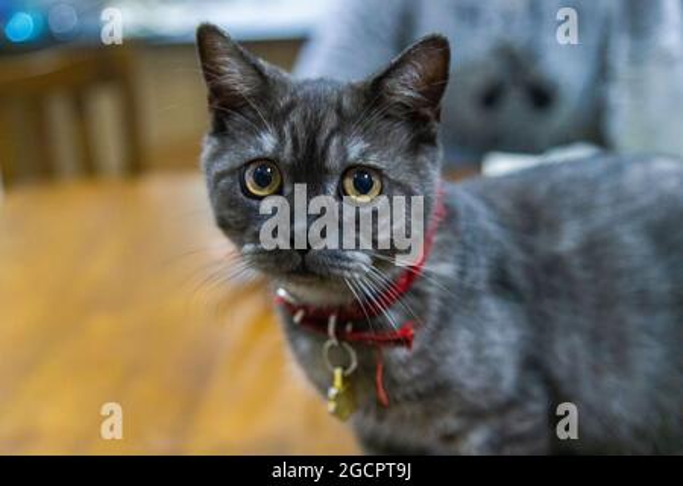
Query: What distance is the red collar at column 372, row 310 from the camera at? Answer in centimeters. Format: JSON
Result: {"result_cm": 47.4}
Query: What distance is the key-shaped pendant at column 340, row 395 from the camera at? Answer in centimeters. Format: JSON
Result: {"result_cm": 49.4}
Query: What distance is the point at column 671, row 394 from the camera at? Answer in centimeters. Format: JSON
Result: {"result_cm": 50.4}
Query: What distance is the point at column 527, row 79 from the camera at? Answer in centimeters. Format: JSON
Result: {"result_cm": 51.3}
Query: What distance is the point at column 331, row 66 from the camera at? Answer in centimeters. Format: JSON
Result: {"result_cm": 62.0}
